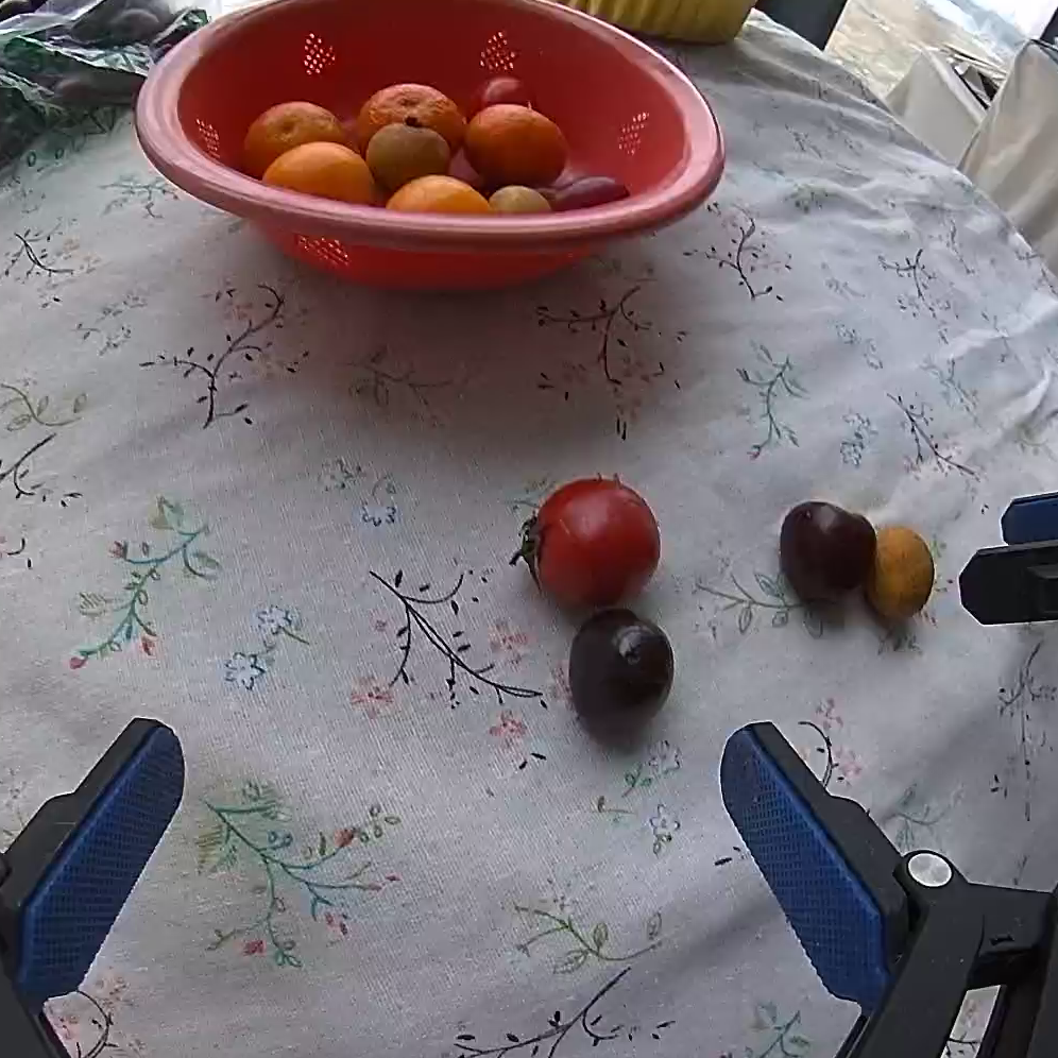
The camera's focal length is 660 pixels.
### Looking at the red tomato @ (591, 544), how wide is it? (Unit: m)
About 0.031 m, judging by the image.

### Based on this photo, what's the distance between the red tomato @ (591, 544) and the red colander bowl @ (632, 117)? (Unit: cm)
About 18.0 cm apart.

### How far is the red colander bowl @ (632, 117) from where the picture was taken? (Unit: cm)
About 21.0 cm from the camera.

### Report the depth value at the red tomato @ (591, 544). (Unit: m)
I'd estimate 0.149 m.

